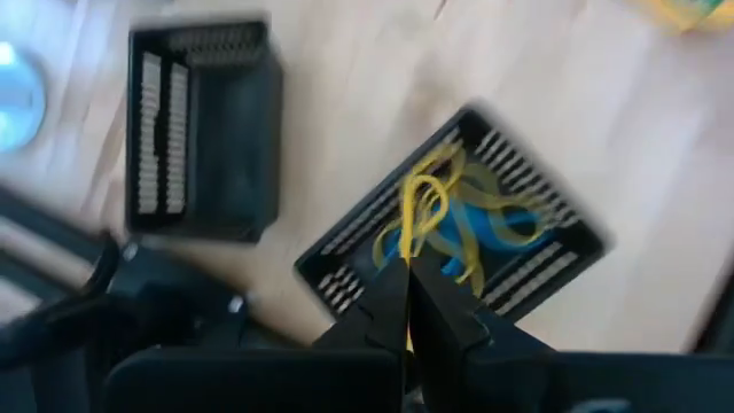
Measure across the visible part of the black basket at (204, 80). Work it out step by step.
Actual size ≈ 11.2 cm
Opposite edges: (127, 129), (278, 131)
Size in the image = √((278 − 127)² + (131 − 129)²) = 151 px
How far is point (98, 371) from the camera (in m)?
0.190
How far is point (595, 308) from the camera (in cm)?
25.4
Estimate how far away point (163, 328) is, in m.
0.264
